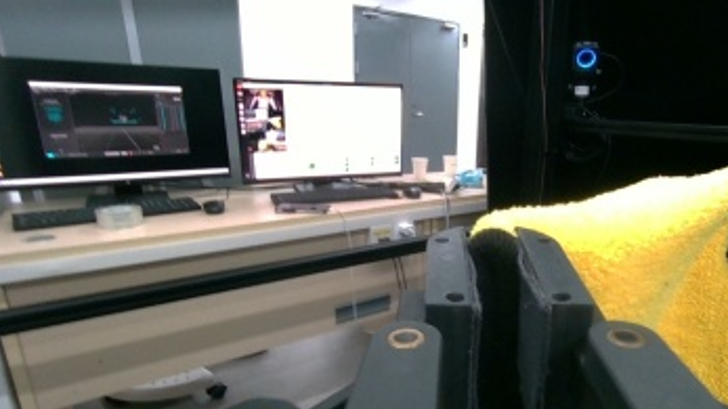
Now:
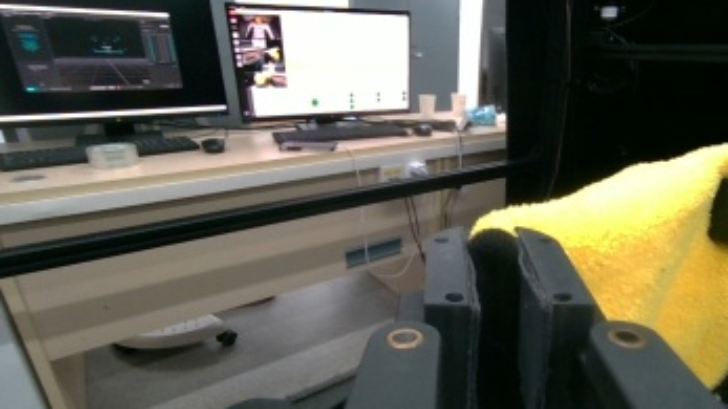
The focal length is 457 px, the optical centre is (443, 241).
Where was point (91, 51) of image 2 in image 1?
[108, 121]
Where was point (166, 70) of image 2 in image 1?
[176, 137]
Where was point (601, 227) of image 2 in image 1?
moved
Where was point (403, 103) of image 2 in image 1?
[396, 167]
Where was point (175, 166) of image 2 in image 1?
[176, 227]
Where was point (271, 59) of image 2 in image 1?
[273, 127]
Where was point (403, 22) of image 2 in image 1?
[397, 93]
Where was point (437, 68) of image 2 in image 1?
[432, 129]
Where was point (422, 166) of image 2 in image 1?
[410, 227]
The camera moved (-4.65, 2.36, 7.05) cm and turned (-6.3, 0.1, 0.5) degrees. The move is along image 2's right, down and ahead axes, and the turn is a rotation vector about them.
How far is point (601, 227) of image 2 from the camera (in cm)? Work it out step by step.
In image 1: it moved, so can't triangulate
Depth ≈ 11.9 cm
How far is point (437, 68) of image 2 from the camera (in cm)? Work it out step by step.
In image 1: (432, 129)
Lens distortion: small
With the camera's turn undone = (432, 129) rotated by (6.3, -0.1, -0.5) degrees = (430, 74)
Disparity in x = 430 − 437 = -7 px, too small to triangulate
Depth ≈ 498.4 cm
